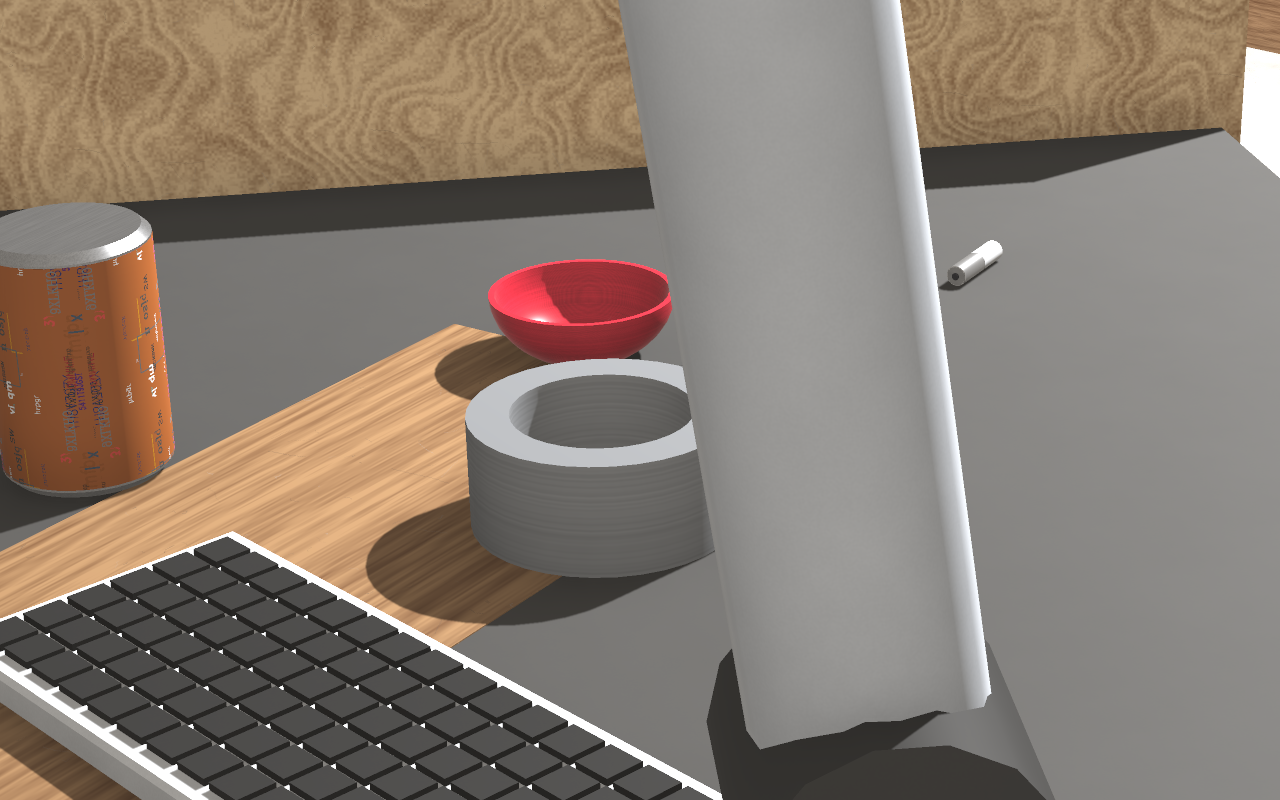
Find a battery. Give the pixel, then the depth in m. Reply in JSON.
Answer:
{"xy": [974, 263], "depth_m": 1.340}

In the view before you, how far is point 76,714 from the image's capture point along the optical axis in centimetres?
92.9

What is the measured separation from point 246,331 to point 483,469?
28.7 centimetres

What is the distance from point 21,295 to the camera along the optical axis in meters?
1.091

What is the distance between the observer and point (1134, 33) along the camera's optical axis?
153.7 centimetres

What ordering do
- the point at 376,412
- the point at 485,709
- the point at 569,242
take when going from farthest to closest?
the point at 569,242 → the point at 376,412 → the point at 485,709

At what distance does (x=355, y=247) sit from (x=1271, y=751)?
65.4 centimetres

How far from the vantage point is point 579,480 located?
3.382 feet

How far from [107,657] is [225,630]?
1.74 inches

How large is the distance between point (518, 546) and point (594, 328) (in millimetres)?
186

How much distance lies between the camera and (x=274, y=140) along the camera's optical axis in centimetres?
149.2

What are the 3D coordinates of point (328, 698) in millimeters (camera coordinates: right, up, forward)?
(-109, -105, 929)

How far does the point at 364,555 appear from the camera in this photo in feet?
3.513

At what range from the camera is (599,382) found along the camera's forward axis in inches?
43.91

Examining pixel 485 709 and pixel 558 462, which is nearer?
pixel 485 709

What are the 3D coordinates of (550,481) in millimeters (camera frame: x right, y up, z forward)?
(-35, -32, 1034)

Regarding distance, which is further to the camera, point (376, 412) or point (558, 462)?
point (376, 412)

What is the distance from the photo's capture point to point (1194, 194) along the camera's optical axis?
4.778ft
